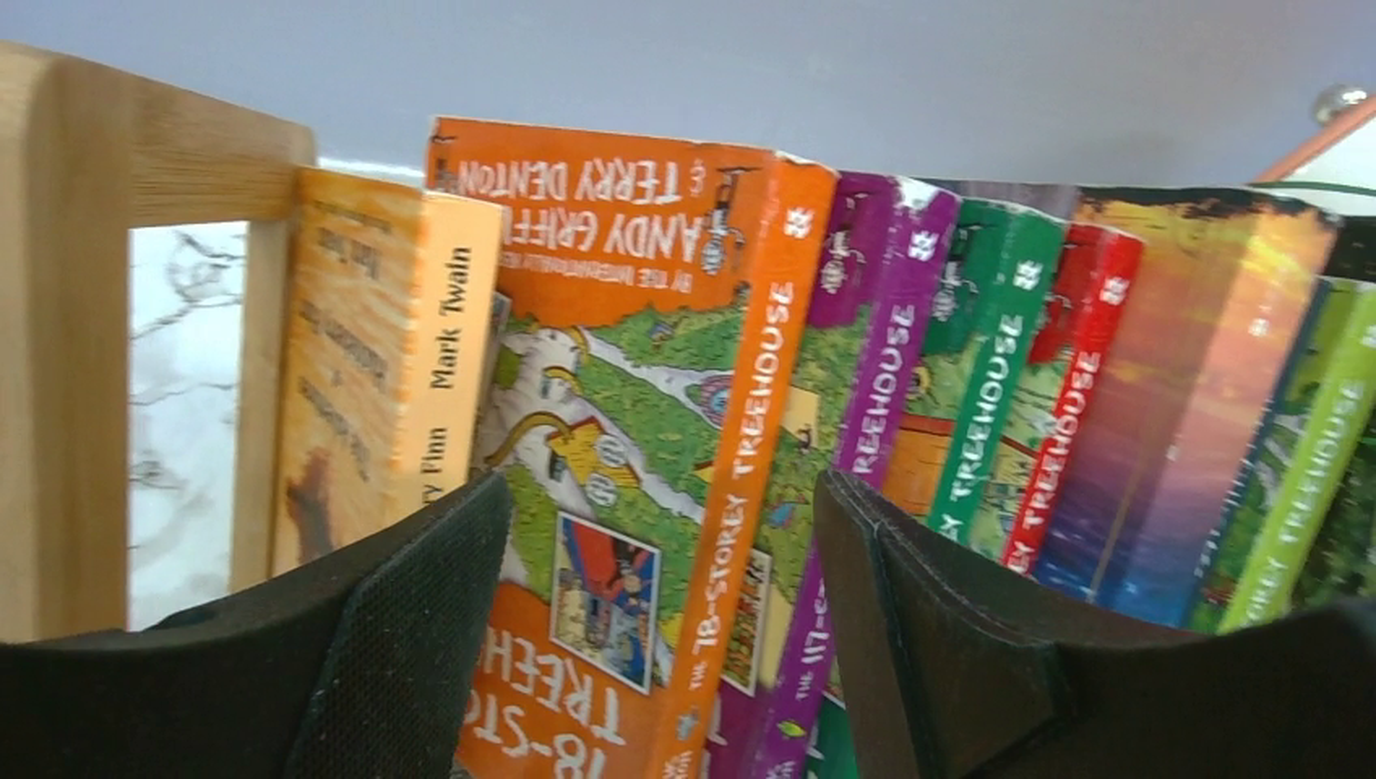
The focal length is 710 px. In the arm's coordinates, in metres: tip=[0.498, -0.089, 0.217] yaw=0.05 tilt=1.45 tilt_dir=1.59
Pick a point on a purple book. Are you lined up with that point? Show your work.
Purple book: pixel (891, 223)
Spot straight below the gripper: (626, 539)
Gap right in the picture ≈ 0.038 m
Gap up in the picture ≈ 0.047 m
Picture right, in the arm's axes = (cos(yaw), sin(yaw)) = (cos(0.05), sin(0.05)) = (0.999, 0.050)
Picture up, in the arm's axes = (-sin(yaw), cos(yaw)) = (-0.050, 0.999)
Move = gap right * picture right + gap up * picture up = 0.038 * (0.999, 0.050) + 0.047 * (-0.050, 0.999) = (0.036, 0.049) m
New position = tip + move = (0.498, -0.089) + (0.036, 0.049) = (0.534, -0.040) m
Distance to move = sqrt(0.036^2 + 0.049^2) = 0.061 m
Lined up (within 0.02 m)? 0.061 >= 0.02, so no
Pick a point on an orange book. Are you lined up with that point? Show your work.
Orange book: pixel (661, 250)
Spot straight below the gripper: (626, 539)
Gap right in the picture ≈ -0.005 m, ignoring height (the point only appears right of the landing spot because of the viewpoint)
Gap up in the picture ≈ 0.053 m
Picture right, in the arm's axes = (cos(yaw), sin(yaw)) = (cos(0.05), sin(0.05)) = (0.999, 0.050)
Picture up, in the arm's axes = (-sin(yaw), cos(yaw)) = (-0.050, 0.999)
Move = gap right * picture right + gap up * picture up = -0.005 * (0.999, 0.050) + 0.053 * (-0.050, 0.999) = (-0.008, 0.053) m
New position = tip + move = (0.498, -0.089) + (-0.008, 0.053) = (0.490, -0.036) m
Distance to move = sqrt((-0.008)^2 + 0.053^2) = 0.054 m
Lined up (within 0.02 m)? 0.054 >= 0.02, so no
